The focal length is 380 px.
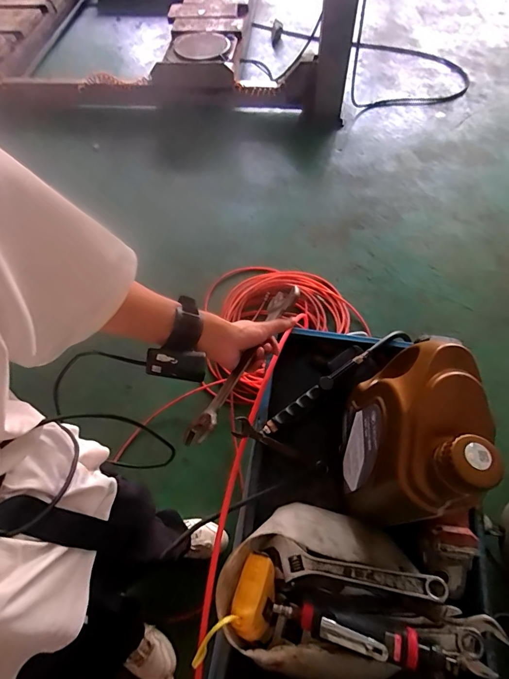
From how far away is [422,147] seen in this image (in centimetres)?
204.1

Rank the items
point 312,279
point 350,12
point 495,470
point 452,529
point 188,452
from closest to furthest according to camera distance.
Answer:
point 495,470
point 452,529
point 188,452
point 312,279
point 350,12

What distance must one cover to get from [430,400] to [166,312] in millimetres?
314

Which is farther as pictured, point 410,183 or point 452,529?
point 410,183

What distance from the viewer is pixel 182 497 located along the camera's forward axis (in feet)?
4.04

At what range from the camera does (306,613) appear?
0.48 m

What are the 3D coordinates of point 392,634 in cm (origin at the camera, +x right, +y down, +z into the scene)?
(16.4, 34.9, 44.5)

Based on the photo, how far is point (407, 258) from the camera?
1.64m

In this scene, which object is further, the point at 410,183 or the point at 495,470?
the point at 410,183

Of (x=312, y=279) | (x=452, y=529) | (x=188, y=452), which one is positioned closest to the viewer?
(x=452, y=529)

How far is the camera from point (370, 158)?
2094 millimetres

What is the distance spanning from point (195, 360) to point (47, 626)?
0.29 meters

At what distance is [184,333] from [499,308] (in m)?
1.62

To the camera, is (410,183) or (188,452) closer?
(188,452)

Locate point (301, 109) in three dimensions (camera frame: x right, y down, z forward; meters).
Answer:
(0.281, -1.363, 2.226)

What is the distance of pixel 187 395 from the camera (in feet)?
4.57

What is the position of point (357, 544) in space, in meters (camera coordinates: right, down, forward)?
(0.143, 0.284, 0.520)

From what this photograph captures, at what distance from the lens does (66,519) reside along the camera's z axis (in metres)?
0.51

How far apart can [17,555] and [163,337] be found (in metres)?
0.25

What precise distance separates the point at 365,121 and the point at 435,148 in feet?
1.53

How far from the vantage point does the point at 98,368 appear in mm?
1328

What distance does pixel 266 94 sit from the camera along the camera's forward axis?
7.572 ft

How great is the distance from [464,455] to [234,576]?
0.34 metres
